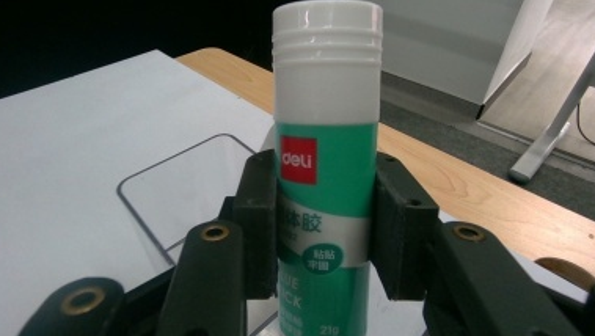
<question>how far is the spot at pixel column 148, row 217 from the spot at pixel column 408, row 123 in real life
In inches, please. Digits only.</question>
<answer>56.9</answer>
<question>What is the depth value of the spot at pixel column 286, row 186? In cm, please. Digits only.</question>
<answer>8.6</answer>
